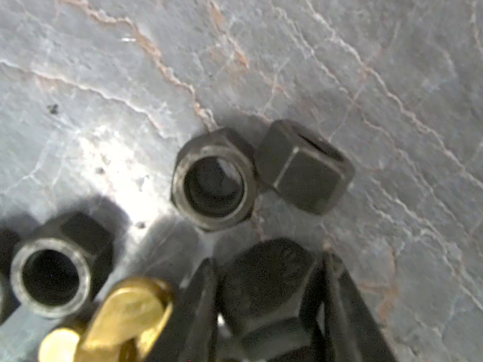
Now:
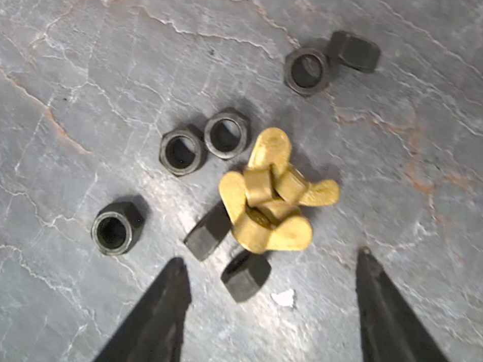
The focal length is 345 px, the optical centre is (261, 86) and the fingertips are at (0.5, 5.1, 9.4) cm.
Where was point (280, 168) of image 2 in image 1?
[145, 346]
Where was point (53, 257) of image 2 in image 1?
out of view
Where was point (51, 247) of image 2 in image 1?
out of view
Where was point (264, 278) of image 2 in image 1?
out of view
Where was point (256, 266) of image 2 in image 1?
out of view
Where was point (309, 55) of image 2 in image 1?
[218, 158]
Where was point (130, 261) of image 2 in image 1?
out of view
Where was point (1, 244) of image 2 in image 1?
out of view
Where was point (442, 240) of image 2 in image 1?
out of view
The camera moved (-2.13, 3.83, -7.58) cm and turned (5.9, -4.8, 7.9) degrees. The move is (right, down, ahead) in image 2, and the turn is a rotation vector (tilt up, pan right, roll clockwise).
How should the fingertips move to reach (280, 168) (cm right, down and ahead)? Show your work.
In image 1: (145, 346)
Lens distortion: small
Corrected for the turn = (145, 346) rotated by (-5.9, 4.8, -7.9) degrees = (209, 413)
Parallax in y = 413 - 168 = 245 px
Pixels from centre = 413 - 86 = 327 px
Depth = (focal length * move down - pixels from centre * move ahead) / parallax = (345 * 3.83 - 327 * (-7.58)) / 245 = (1321.35 - (-2478.66)) / 245 = 3800.01 / 245 = 15.5 cm
Right of the camera: about 0.8 cm
Down from the camera: about 3.4 cm
From the fingertips = (right, down, depth) - fingertips = (0.8, 3.4, 15.5) - (0.5, 5.1, 9.4) = (0.3, -1.7, 6.1) cm
Would the fingertips close on that exact spot? no
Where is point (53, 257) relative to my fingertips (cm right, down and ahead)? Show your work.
In image 1: out of view, so can't triangulate
Estimated depth: about 18.0 cm
Right of the camera: about -10.9 cm
Down from the camera: about 8.4 cm
From the fingertips = (right, down, depth) - fingertips = (-10.9, 8.4, 18.0) - (0.5, 5.1, 9.4) = (-11.4, 3.3, 8.6) cm
Would the fingertips close on that exact spot? no
